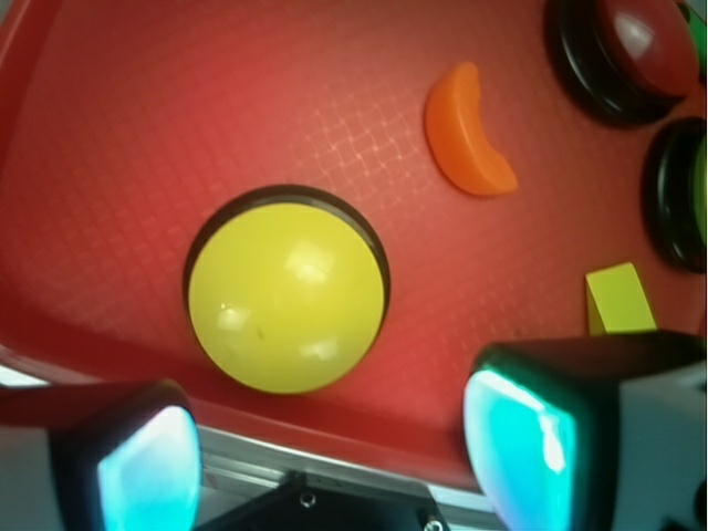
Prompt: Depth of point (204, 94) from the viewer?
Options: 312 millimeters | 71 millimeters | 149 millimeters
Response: 149 millimeters

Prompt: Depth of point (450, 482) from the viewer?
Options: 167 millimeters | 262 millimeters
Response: 167 millimeters

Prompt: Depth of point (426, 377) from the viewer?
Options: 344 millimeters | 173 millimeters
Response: 173 millimeters

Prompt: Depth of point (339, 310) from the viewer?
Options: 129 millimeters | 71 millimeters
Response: 129 millimeters

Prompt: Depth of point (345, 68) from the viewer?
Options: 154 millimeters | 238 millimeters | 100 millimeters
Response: 154 millimeters

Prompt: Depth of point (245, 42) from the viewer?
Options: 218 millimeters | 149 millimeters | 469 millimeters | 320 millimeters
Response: 149 millimeters

